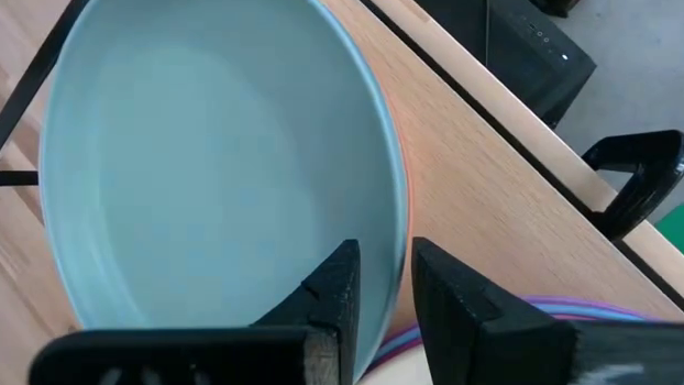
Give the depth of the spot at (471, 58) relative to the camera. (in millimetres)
277
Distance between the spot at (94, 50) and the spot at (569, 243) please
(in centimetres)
22.1
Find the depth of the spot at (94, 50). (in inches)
6.3
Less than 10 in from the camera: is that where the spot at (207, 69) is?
yes
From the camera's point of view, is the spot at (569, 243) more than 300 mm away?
no
